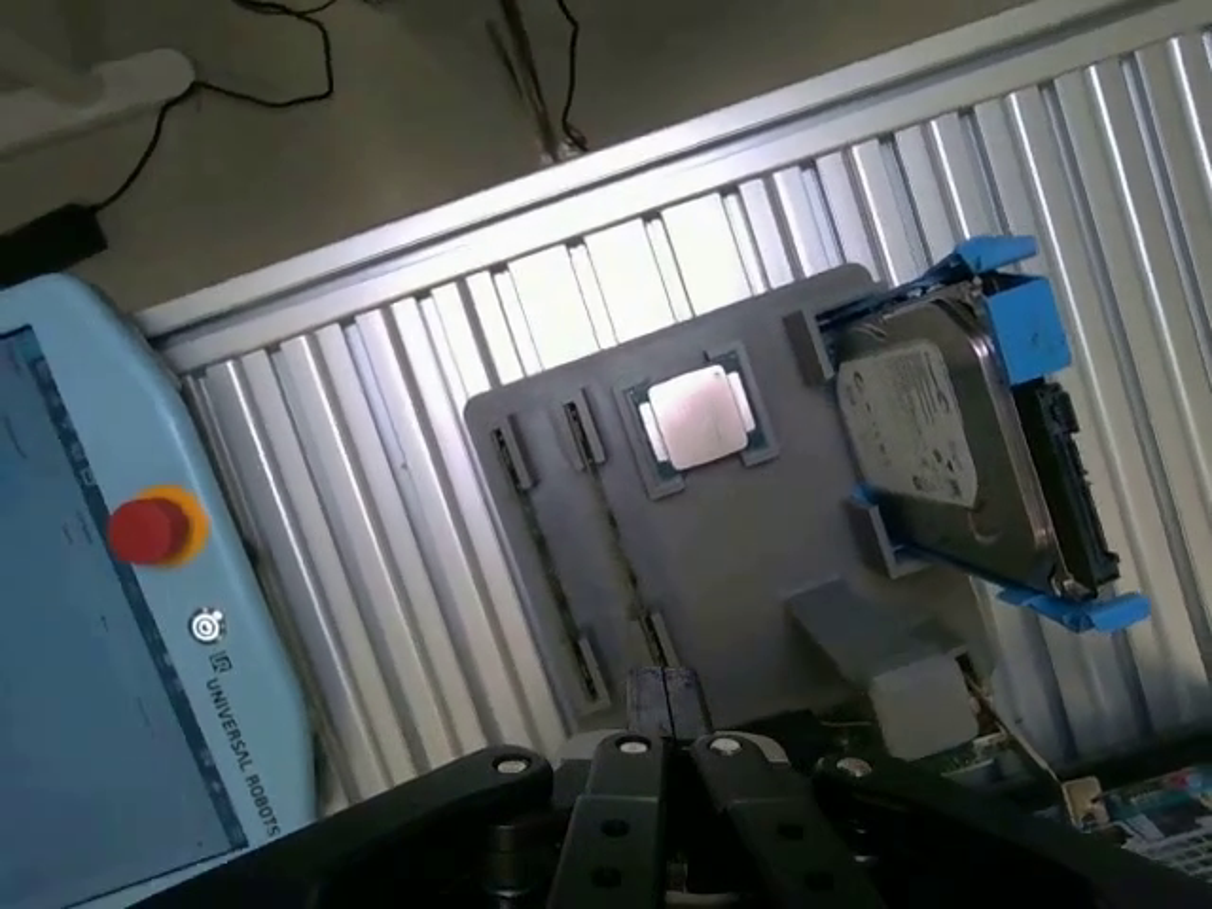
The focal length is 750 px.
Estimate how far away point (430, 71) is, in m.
1.19
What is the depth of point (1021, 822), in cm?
8.6
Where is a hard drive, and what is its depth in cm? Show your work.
Position in the image: (970, 463)
Edge pixels: (919, 300), (1014, 584)
Span in the image = √((1014 − 919)² + (584 − 300)²) = 299 px
Actual span ≈ 9.9 cm
Distance from the camera = focal length × actual span ÷ span in the image = 750 × 9.9 ÷ 299 = 24.8 cm
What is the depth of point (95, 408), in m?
0.33
